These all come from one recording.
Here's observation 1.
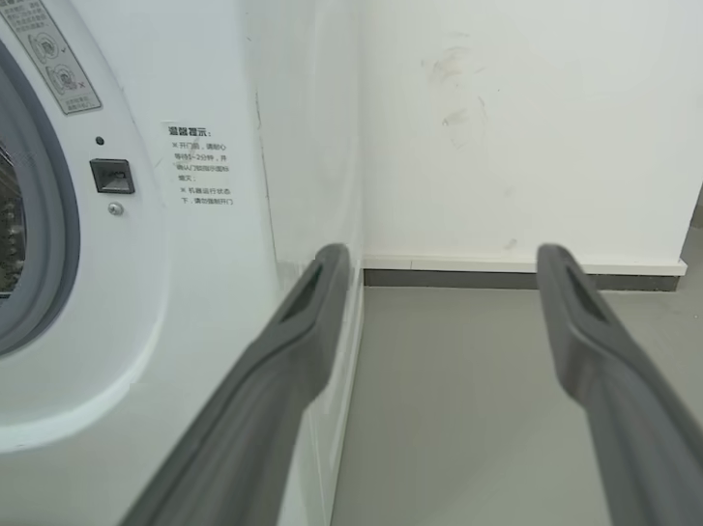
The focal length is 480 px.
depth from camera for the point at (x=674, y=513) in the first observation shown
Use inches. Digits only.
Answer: 2.2
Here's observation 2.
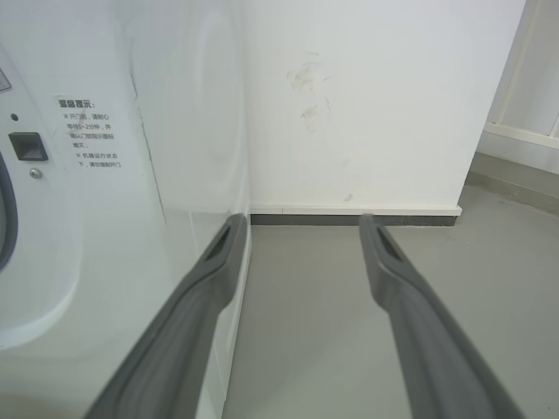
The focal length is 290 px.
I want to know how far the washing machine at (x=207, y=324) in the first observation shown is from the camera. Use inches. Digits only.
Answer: 14.0
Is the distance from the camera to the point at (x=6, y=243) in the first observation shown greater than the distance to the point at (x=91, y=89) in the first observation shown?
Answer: yes
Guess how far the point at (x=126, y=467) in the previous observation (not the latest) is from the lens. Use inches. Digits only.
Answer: 17.8
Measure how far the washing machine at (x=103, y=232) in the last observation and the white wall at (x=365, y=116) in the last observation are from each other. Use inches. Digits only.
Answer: 28.1
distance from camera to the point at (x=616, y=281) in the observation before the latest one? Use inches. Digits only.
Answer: 37.7
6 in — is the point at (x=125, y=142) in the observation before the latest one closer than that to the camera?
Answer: no
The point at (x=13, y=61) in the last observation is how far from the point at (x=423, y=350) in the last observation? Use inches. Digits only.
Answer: 10.2
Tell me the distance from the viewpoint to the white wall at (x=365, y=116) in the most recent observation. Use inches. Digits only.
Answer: 30.7
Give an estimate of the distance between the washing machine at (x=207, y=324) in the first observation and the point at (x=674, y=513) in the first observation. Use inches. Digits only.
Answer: 13.0
